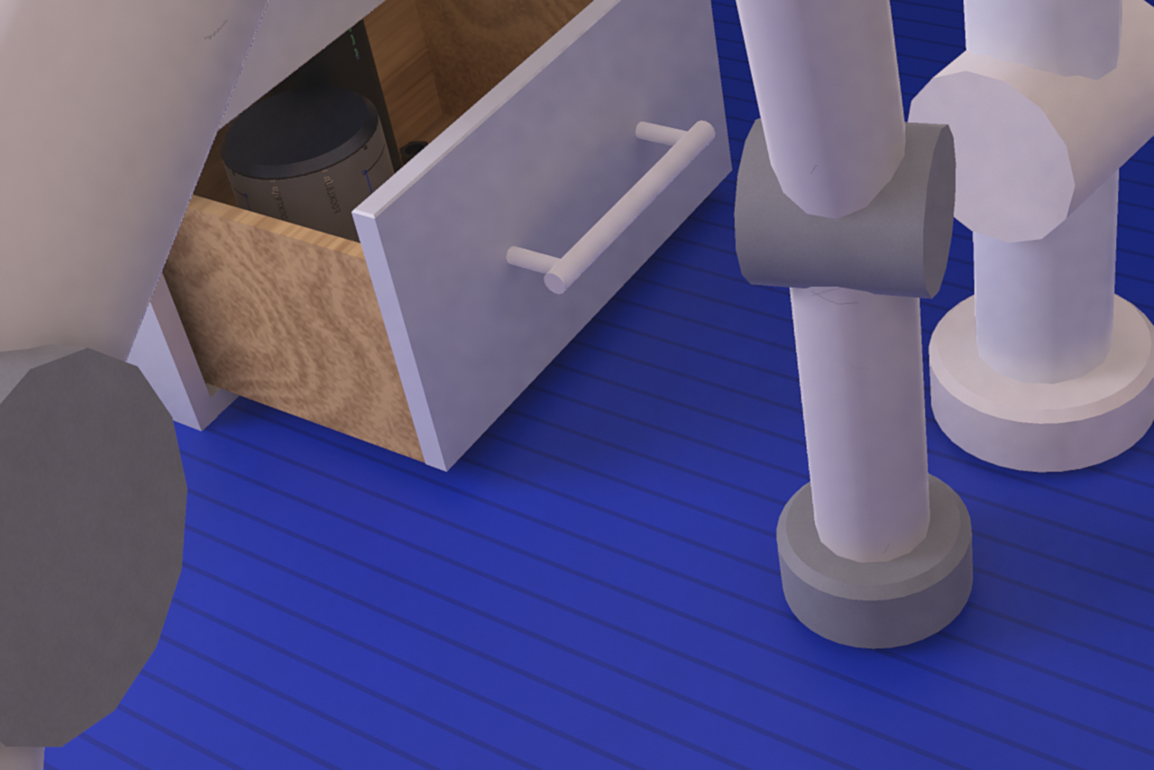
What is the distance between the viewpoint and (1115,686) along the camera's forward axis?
658 mm

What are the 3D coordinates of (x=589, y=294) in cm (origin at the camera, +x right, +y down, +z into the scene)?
(0.6, -4.3, 84.6)

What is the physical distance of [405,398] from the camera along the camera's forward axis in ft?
2.536

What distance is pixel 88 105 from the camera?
0.836ft

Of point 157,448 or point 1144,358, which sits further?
point 1144,358

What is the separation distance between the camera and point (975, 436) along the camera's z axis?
0.747 meters

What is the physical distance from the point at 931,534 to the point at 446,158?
24.5cm

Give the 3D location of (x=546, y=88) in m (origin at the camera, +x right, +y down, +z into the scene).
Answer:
(-0.013, -0.128, 0.773)

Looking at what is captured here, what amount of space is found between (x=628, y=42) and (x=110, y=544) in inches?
23.28

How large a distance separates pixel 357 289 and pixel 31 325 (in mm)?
492

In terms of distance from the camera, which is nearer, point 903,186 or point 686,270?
point 903,186

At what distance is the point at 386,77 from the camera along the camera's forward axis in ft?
3.185

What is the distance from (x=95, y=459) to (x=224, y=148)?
577 millimetres

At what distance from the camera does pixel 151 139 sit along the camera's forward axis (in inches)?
10.27

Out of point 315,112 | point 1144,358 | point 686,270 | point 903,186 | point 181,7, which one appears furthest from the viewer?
point 686,270

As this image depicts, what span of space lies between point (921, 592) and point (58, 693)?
18.20 inches

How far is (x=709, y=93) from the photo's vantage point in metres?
0.891

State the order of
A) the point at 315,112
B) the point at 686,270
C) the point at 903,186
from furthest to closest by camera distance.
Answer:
the point at 686,270
the point at 315,112
the point at 903,186

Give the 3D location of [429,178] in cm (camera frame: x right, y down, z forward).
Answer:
(-6.0, -8.4, 72.2)

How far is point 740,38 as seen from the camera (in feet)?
3.473

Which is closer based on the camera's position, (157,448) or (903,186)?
(157,448)

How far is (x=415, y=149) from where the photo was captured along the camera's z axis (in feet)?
3.231

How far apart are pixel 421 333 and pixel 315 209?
97mm
